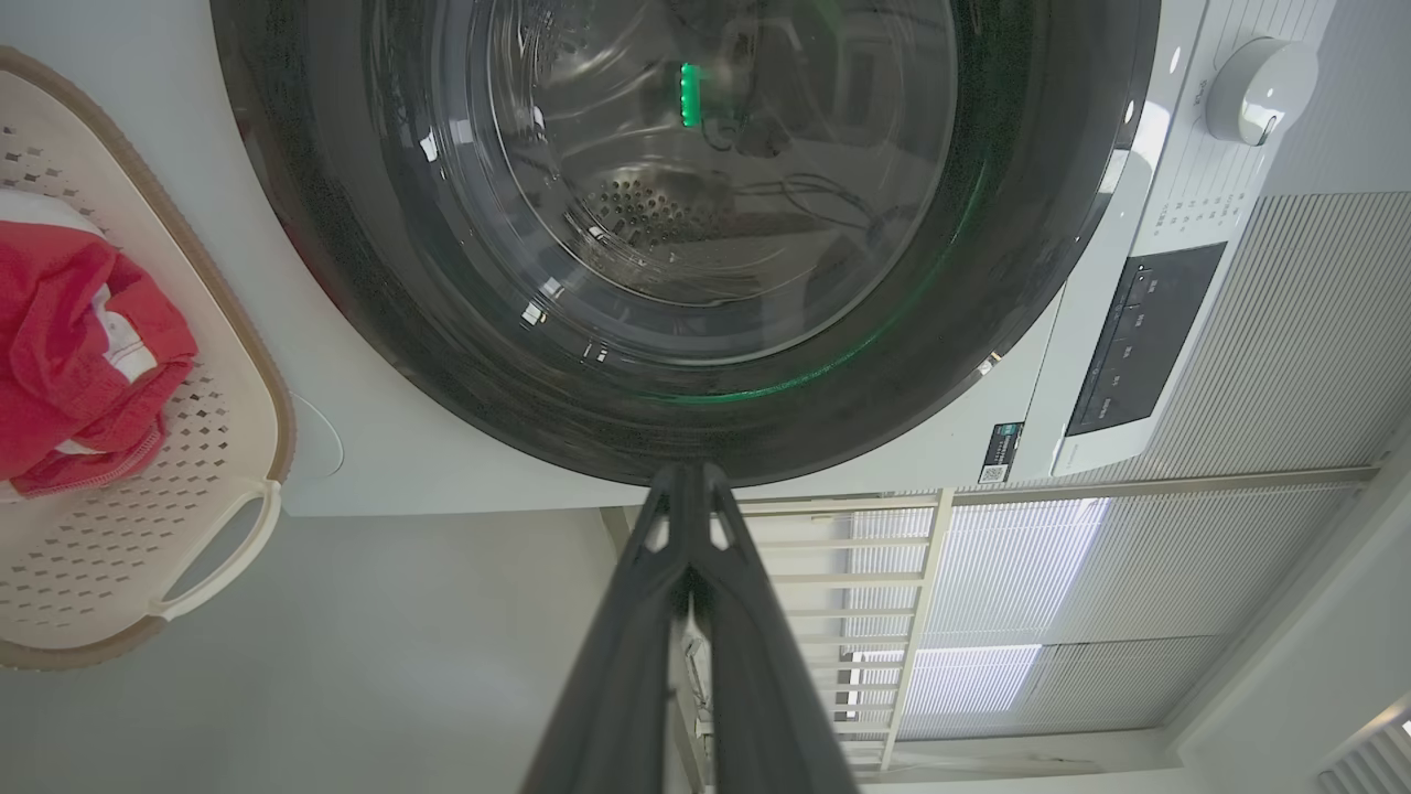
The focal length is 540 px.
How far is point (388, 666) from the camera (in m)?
0.671
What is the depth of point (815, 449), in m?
0.381
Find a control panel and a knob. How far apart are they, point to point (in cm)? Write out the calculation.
Control panel: at (1146, 332), depth ≈ 38.1 cm
Knob: at (1257, 88), depth ≈ 27.5 cm
Difference in the image plane ≈ 12.6 cm
Depth difference = 38.1 − 27.5 = 10.6 cm
Distance = √(difference in the image plane² + depth difference²) = √(12.6² + 10.6²) = 16.5 cm
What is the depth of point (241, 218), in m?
0.337
